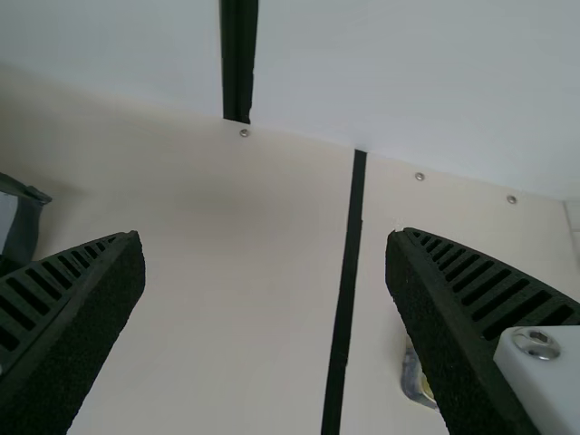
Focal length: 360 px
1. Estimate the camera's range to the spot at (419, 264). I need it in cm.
Approx. 9.3 cm
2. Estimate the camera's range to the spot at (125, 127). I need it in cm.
Approx. 47.9 cm
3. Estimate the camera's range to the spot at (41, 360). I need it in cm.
Approx. 6.4 cm
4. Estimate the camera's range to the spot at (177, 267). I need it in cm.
Approx. 39.4 cm
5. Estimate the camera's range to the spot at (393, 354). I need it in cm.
Approx. 38.1 cm
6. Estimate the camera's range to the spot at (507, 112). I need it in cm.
Approx. 41.9 cm
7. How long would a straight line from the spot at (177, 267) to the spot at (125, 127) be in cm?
Approx. 21.9 cm
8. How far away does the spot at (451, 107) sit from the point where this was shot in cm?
Approx. 42.7 cm
